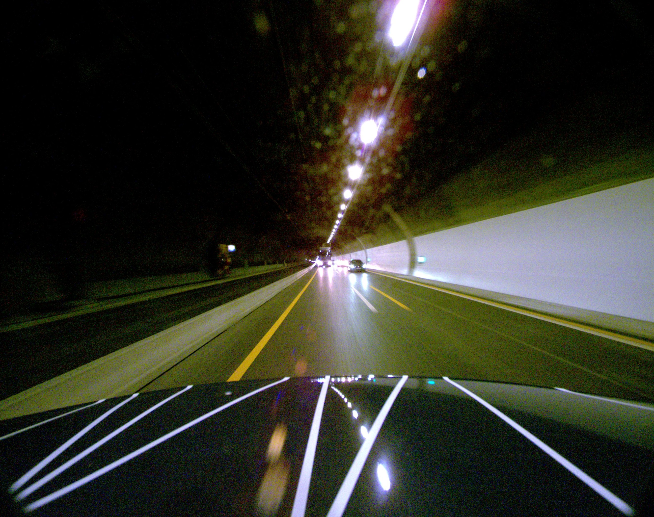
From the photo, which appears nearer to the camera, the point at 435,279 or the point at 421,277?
the point at 435,279

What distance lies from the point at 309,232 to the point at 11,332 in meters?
50.0

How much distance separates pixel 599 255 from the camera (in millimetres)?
5824

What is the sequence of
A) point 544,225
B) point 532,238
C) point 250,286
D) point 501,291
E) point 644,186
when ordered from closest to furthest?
point 644,186 < point 544,225 < point 532,238 < point 501,291 < point 250,286

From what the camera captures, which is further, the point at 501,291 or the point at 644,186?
the point at 501,291

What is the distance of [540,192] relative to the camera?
689 centimetres

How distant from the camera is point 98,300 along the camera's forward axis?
957 cm

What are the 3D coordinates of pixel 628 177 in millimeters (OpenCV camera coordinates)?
(6509, -1814, 4973)

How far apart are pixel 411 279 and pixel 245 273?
18.9m

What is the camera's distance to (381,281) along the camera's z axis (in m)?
15.8

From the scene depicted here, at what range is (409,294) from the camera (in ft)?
33.0

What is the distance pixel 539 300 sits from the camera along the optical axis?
7.30m

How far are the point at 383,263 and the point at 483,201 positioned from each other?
18.8 m

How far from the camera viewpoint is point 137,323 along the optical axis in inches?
262

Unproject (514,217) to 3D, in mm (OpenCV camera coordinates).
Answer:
(6598, -1556, 8160)

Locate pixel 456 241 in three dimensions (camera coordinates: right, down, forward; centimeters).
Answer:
(681, -102, 1225)

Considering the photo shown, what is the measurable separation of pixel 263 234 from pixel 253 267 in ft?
14.8

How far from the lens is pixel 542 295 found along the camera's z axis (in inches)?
286

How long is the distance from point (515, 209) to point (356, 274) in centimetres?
1663

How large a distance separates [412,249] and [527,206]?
10.9 meters

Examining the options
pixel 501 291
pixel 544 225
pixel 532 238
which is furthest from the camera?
pixel 501 291

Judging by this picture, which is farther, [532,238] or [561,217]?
[532,238]

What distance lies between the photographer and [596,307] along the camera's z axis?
595cm
